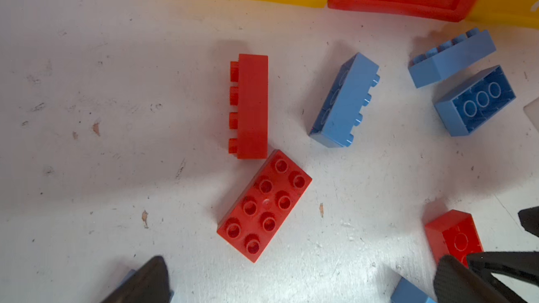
For the studs-up red brick at 264,206, what's the left/right correction for the gripper? To line the gripper up with the studs-up red brick at 264,206, it needs to move 24 mm left.
